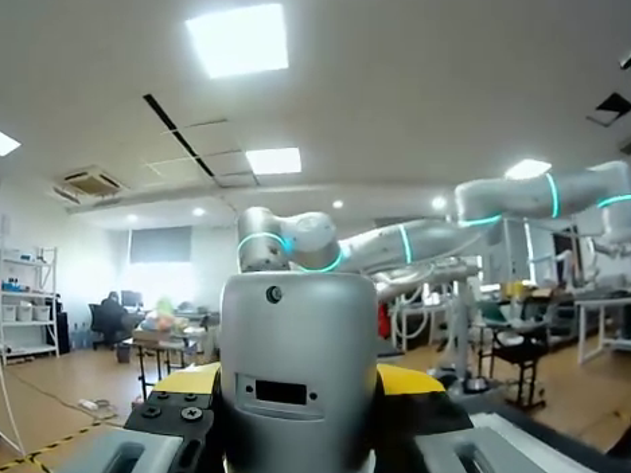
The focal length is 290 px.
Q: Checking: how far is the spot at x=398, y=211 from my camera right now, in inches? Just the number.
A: 199.9
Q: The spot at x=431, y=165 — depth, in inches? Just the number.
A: 137.5
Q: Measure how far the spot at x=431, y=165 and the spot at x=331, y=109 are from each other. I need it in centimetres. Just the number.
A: 180.1
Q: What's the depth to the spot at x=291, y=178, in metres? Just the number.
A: 3.809
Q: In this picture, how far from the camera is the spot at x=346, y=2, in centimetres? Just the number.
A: 123.9
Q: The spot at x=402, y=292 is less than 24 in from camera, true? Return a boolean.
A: False
